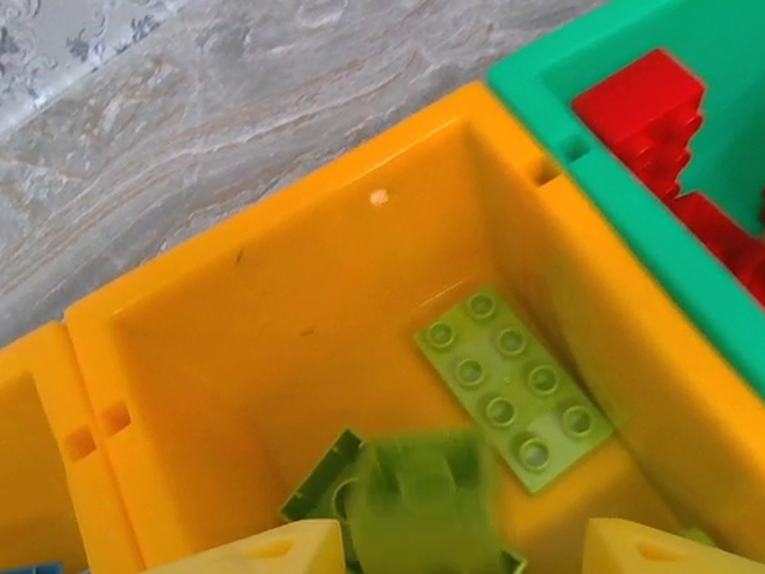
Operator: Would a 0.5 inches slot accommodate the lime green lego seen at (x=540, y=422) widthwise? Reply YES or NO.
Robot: NO.
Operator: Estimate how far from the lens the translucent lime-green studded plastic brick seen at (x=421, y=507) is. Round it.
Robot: 7 inches.
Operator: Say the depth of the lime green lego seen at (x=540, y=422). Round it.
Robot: 8 inches.
